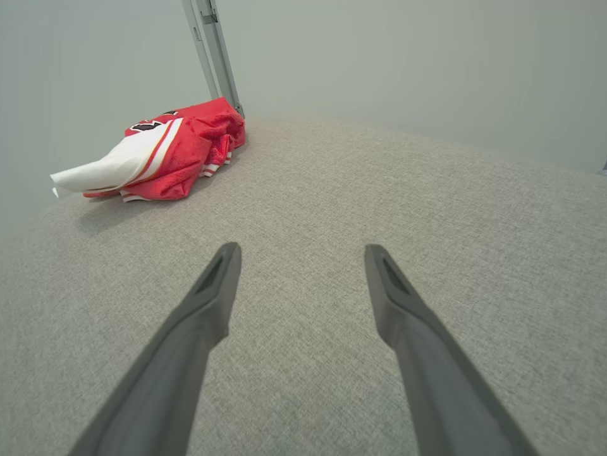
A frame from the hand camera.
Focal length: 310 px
[request] how far away is point (x=64, y=358) from the camera in this shot
A rough figure will do.
[reply] 20 centimeters
[request] how far away is point (x=124, y=328) from the camera in this shot
A rough figure will do.
[reply] 21 centimeters
[request] how far away is point (x=284, y=24) from the camera in this shot
A rough figure will do.
[reply] 76 centimeters
